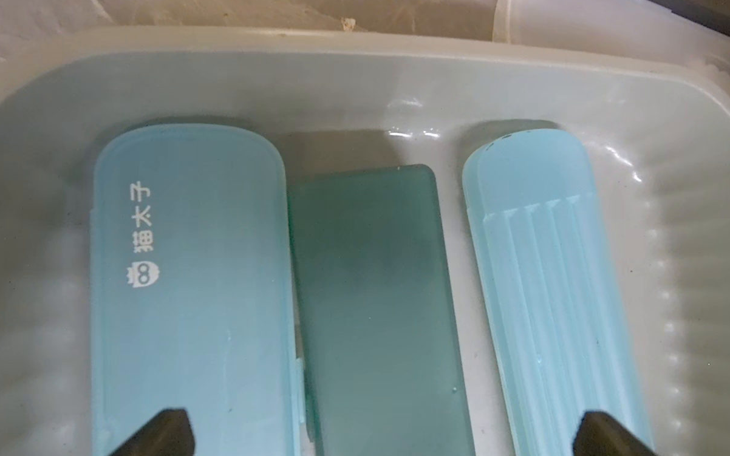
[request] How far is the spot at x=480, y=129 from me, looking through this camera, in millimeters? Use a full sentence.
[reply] In camera coordinates, the spot at x=480, y=129 has a depth of 228 millimeters.
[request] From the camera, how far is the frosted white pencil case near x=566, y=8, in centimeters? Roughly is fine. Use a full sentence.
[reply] The z-distance from the camera to the frosted white pencil case near x=566, y=8 is 26 centimeters.
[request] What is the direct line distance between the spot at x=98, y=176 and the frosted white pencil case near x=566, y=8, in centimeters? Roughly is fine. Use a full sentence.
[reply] Measured point to point, the spot at x=98, y=176 and the frosted white pencil case near x=566, y=8 are 28 centimeters apart.
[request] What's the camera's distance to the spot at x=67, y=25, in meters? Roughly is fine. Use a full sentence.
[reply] The spot at x=67, y=25 appears at a camera distance of 0.18 meters.
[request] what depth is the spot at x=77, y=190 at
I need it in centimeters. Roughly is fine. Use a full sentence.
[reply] The z-distance from the camera to the spot at x=77, y=190 is 17 centimeters.
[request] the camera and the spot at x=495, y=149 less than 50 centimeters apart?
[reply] yep
